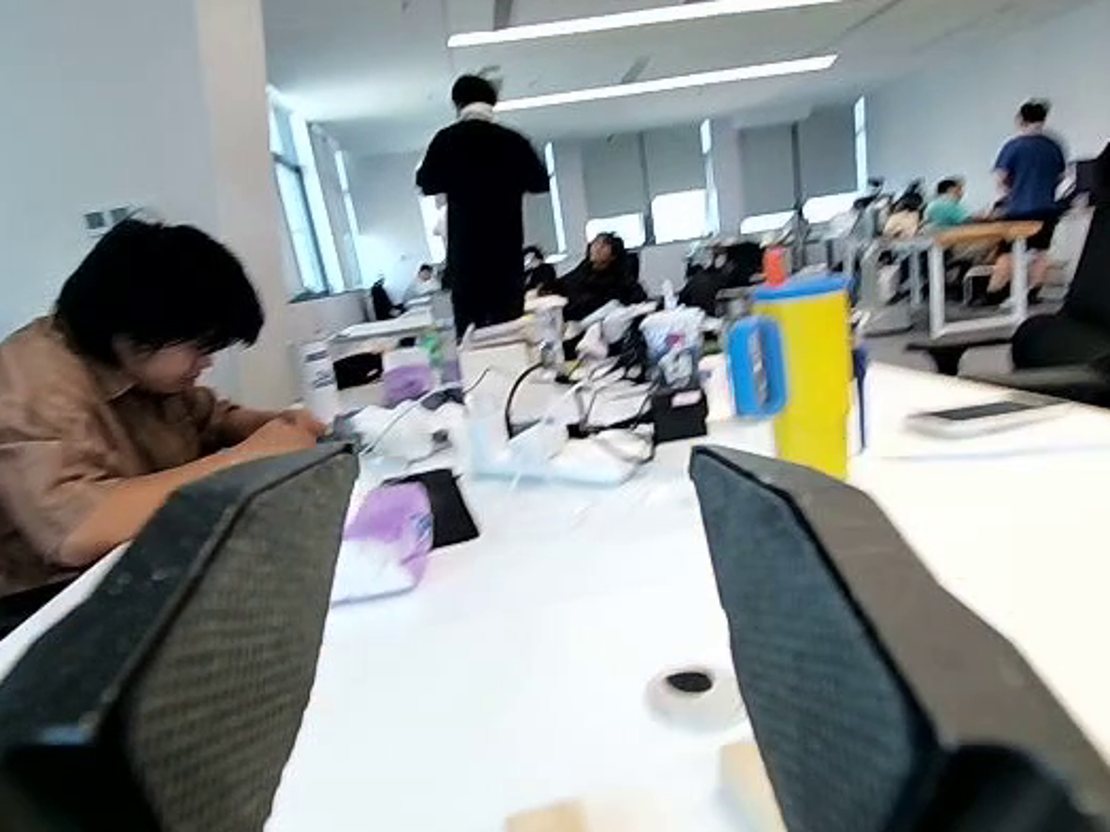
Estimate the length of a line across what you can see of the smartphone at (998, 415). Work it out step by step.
Physical size: about 17.4 cm
Edge pixels: (912, 430), (1063, 405)
Size in the image = sqrt((1063 - 912)^2 + (430 - 405)^2) = 153 px
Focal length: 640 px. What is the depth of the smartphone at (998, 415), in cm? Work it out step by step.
Depth = focal length * physical size / size in the image = 640 * 17.4 / 153 = 72.8 cm
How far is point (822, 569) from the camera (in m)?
0.063
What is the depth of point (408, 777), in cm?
35.5
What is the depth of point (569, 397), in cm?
116.1
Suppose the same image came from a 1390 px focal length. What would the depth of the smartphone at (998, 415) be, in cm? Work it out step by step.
Depth = focal length * physical size / size in the image = 1390 * 17.4 / 153 = 158.1 cm
